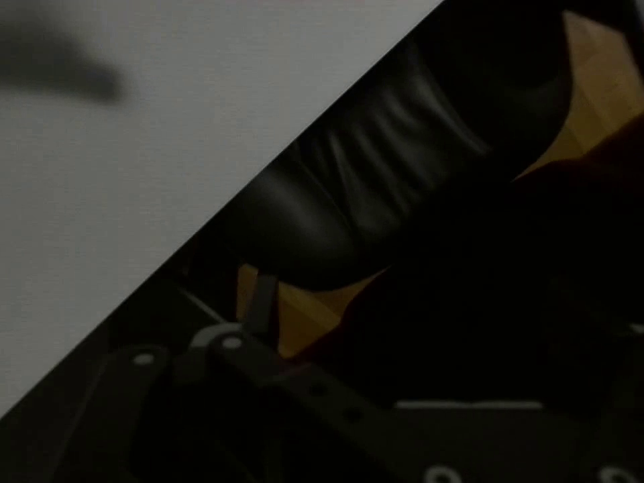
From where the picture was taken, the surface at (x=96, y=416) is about 0.089 metres away.
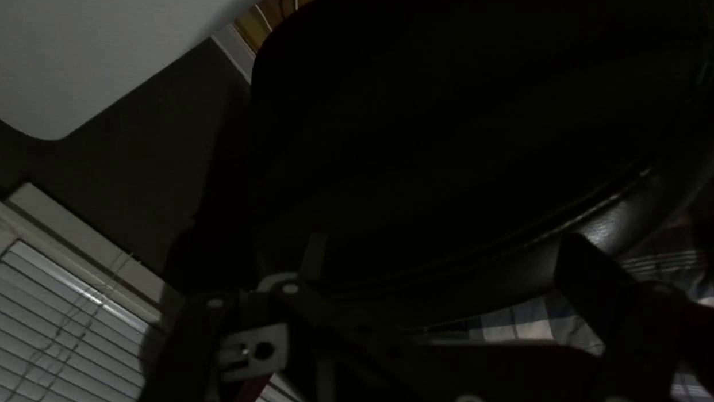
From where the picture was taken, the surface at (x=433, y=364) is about 0.078 metres away.
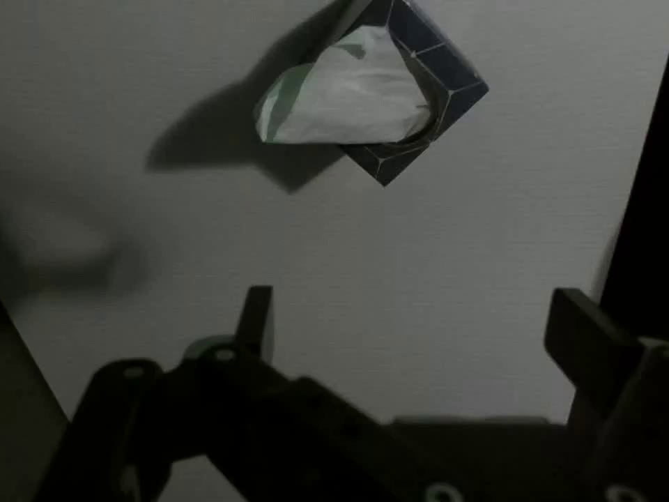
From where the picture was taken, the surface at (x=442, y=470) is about 0.075 metres away.
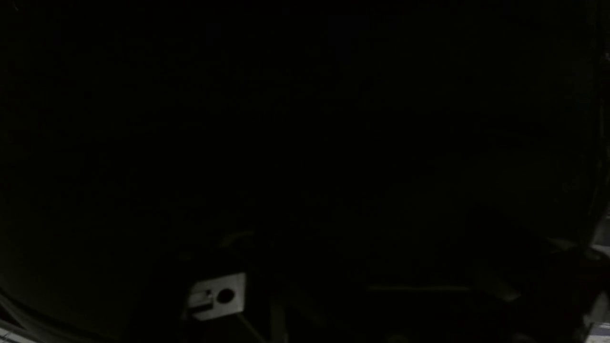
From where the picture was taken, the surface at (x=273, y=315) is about 0.098 metres away.
